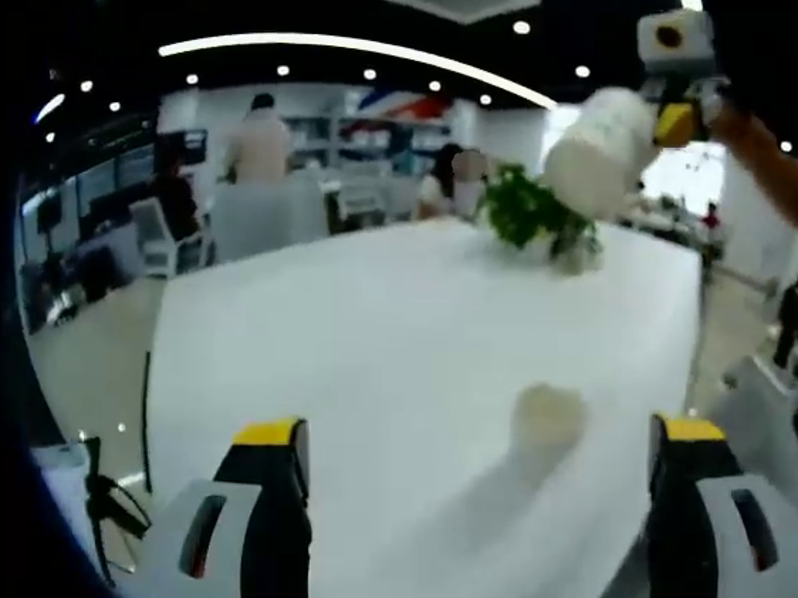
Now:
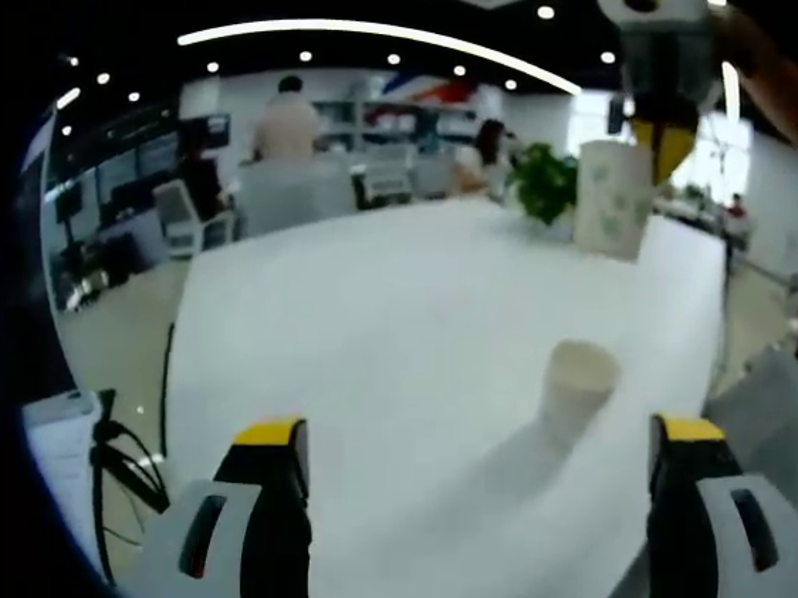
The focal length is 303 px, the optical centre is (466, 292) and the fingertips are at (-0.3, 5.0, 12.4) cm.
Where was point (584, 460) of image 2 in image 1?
[557, 496]
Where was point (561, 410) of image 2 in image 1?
[531, 449]
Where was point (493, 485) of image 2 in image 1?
[470, 517]
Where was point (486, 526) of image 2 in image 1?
[465, 553]
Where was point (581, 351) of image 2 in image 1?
[549, 393]
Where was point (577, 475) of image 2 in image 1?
[551, 508]
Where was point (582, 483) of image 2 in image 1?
[556, 514]
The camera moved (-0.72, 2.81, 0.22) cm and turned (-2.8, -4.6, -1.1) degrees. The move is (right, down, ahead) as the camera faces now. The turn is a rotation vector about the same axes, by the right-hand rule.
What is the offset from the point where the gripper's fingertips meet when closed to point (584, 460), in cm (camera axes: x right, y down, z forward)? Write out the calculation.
Match in image 1: (557, 496)
Lens distortion: too large to triangulate
Depth by eye ≈ 27.6 cm
Right of the camera ≈ 12.9 cm
Down from the camera ≈ 18.5 cm
Offset = (right, down, depth) - fingertips = (12.9, 18.5, 27.6) - (-0.3, 5.0, 12.4) = (13.2, 13.5, 15.2) cm
Between the fingers? no
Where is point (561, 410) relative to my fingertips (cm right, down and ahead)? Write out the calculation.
Match in image 1: (531, 449)
Lens distortion: too large to triangulate
Depth by eye ≈ 25.7 cm
Right of the camera ≈ 8.8 cm
Down from the camera ≈ 11.0 cm
Offset = (right, down, depth) - fingertips = (8.8, 11.0, 25.7) - (-0.3, 5.0, 12.4) = (9.1, 6.0, 13.3) cm
Between the fingers? no
